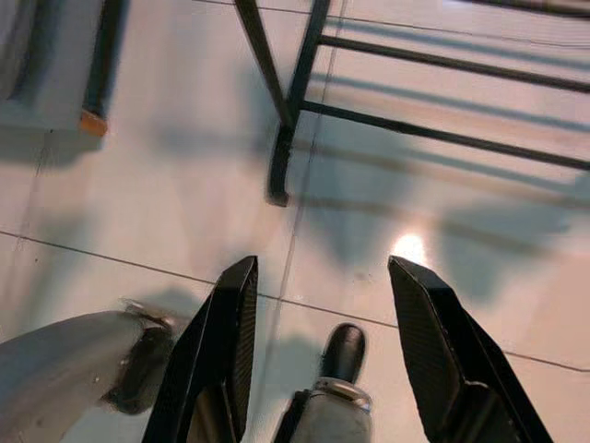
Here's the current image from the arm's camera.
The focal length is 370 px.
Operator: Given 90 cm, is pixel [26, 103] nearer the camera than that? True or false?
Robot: true
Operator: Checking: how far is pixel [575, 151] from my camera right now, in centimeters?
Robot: I'd estimate 61 cm.
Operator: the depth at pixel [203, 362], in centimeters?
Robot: The depth is 7 cm.
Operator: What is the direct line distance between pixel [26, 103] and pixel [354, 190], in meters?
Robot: Around 0.49 m, point to point.
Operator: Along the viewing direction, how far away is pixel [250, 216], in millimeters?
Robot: I'd estimate 661 mm.
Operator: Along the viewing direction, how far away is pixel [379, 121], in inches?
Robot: Approximately 21 in.
